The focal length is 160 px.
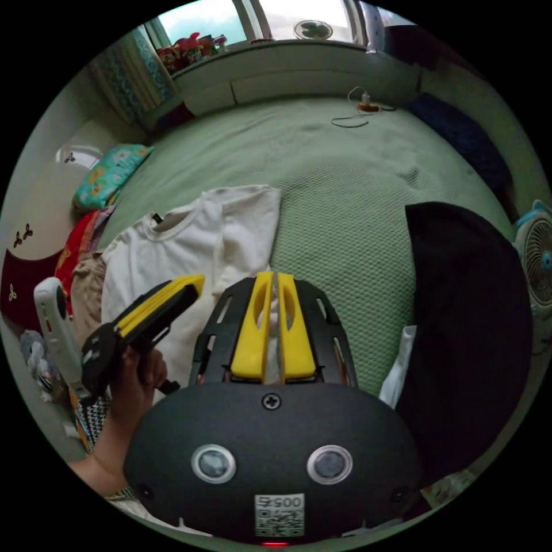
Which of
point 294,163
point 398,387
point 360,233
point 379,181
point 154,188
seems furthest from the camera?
point 154,188

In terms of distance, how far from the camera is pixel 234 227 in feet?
0.892

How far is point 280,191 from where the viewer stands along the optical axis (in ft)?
0.930

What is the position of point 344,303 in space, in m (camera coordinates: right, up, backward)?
(0.088, -0.029, -0.204)

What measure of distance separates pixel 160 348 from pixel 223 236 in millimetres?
241

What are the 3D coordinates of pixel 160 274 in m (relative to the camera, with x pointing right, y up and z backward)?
(-0.244, 0.014, -0.279)

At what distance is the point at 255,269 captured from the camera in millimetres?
235

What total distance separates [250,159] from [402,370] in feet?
1.695

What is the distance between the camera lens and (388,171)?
0.889 ft

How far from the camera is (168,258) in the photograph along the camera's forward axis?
0.934ft

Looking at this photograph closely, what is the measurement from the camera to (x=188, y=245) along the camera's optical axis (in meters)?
0.282

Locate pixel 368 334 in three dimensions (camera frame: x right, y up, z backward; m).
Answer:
(0.116, -0.069, -0.183)

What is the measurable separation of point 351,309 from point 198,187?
0.434 m

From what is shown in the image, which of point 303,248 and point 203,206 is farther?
point 203,206

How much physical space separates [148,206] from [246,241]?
1.360ft

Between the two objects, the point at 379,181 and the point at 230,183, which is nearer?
the point at 379,181

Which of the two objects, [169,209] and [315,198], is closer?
[315,198]

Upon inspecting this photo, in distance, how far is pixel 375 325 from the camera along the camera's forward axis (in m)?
0.185

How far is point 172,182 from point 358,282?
57.6cm

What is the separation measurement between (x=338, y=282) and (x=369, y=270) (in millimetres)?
50

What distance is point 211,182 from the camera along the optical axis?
34.2cm

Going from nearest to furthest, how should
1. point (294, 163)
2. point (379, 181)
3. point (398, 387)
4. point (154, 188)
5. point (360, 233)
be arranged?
point (398, 387) → point (360, 233) → point (379, 181) → point (294, 163) → point (154, 188)

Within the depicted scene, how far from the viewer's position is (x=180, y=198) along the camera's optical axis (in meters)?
0.345
